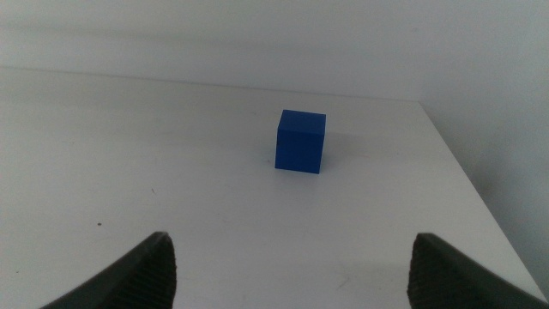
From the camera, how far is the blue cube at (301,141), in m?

It's about 0.421 meters away.

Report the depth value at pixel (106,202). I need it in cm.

It's roughly 37.0 centimeters from the lens.

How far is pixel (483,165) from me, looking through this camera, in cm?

67.5 centimeters.

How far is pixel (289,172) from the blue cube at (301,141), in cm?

Around 4.1 centimeters.

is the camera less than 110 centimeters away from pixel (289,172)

Yes.

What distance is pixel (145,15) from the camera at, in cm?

Around 60.6 centimeters.

